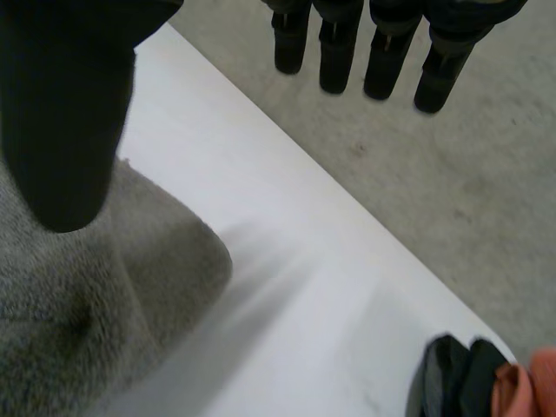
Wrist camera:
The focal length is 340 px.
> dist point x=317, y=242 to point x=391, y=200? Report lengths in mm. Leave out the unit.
252
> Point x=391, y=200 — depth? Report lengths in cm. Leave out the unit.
62.6
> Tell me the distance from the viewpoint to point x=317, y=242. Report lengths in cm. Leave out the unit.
43.9
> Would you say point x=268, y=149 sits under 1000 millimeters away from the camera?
Yes
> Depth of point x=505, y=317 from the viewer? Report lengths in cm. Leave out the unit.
58.0
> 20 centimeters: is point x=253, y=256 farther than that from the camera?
Yes
